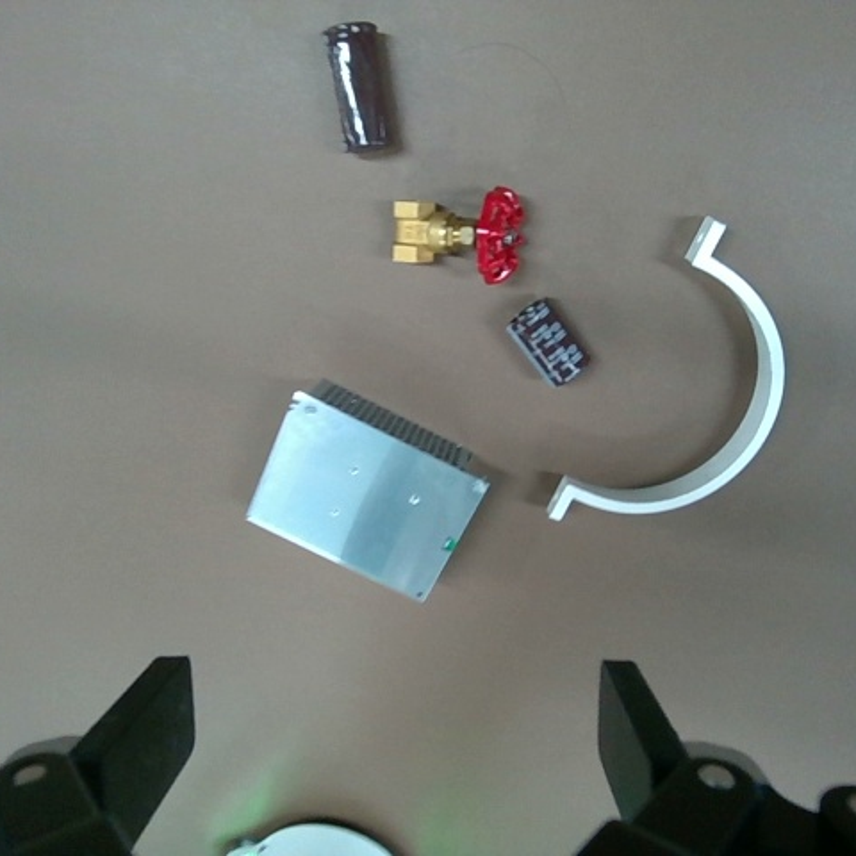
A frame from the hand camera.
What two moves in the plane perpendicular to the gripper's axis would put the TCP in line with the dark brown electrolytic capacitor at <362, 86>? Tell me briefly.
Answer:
Shift 3.1 cm left and 23.1 cm up.
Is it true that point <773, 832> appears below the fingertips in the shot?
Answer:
Yes.
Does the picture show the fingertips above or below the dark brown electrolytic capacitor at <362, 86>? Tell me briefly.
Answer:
In the picture, the fingertips are below the dark brown electrolytic capacitor at <362, 86>.
